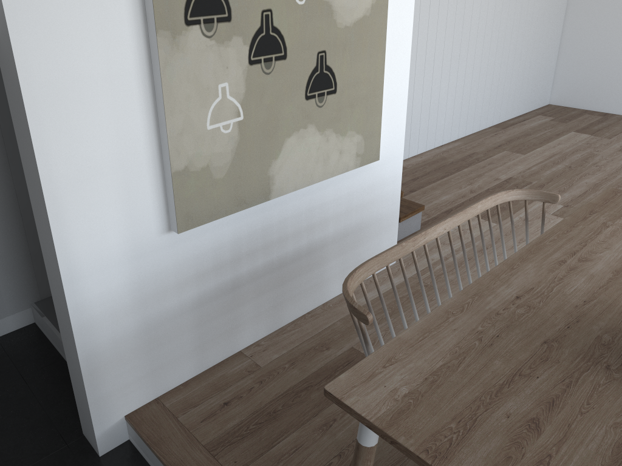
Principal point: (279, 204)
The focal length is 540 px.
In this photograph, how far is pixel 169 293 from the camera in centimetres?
233

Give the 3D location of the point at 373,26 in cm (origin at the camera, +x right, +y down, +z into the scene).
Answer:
(46, -87, 263)

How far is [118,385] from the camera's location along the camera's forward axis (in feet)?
7.50

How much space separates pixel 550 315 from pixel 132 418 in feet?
5.67

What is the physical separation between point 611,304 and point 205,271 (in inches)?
61.9

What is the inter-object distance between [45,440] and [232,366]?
894 mm

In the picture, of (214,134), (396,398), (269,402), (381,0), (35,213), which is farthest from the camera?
(381,0)

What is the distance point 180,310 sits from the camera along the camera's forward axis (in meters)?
2.40

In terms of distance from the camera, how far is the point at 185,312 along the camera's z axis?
7.94 feet

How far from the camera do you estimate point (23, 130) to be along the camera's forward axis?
1793mm

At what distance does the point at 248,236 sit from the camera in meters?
2.55

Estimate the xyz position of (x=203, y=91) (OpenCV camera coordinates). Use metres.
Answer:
(-0.30, -0.44, 2.08)

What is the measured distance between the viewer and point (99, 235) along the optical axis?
2022 millimetres

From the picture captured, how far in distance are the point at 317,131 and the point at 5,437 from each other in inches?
78.9

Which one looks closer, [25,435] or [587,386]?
[587,386]

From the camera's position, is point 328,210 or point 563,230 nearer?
point 563,230

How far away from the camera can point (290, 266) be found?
9.25 feet

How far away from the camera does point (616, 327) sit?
1.64m

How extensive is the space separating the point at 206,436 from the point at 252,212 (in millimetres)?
988

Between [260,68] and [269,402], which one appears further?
[269,402]

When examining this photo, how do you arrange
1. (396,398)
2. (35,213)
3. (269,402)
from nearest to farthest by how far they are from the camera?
(396,398), (35,213), (269,402)

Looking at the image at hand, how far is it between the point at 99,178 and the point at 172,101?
389 mm

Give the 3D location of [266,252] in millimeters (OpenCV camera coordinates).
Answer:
(-64, 238, 2667)
